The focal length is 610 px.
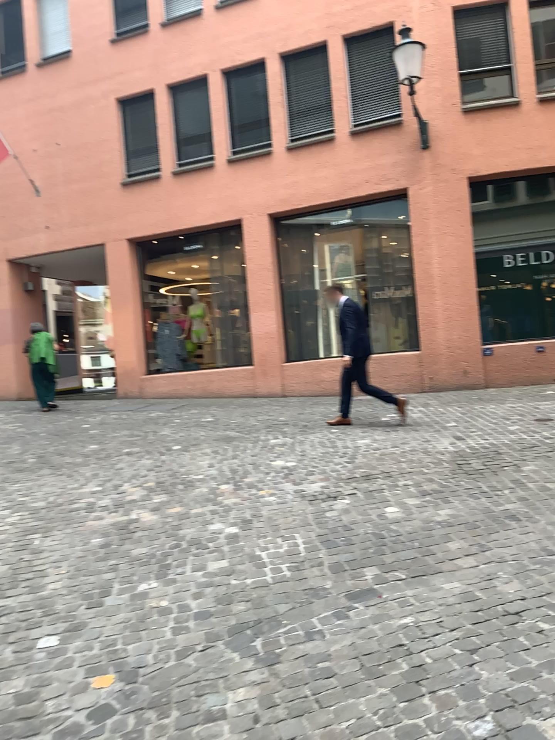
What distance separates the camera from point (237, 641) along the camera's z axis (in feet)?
8.73

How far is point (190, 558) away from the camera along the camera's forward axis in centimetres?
358

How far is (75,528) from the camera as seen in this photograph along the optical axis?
420cm

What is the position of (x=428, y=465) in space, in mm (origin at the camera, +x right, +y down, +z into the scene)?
(1231, 841, 4980)

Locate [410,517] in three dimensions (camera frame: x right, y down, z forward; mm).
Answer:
(854, 990, 3902)

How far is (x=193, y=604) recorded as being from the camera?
3.04m

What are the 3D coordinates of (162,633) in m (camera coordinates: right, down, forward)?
(-0.52, 1.23, 2.79)

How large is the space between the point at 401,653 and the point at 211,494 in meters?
2.59

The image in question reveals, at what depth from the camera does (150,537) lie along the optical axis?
394 cm

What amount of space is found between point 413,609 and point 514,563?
2.24 ft

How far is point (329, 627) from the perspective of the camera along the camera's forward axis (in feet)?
8.80

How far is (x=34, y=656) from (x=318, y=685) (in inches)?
50.8

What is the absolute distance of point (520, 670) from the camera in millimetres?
2127

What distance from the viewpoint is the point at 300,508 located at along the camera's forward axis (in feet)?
14.0

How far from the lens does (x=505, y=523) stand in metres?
3.64
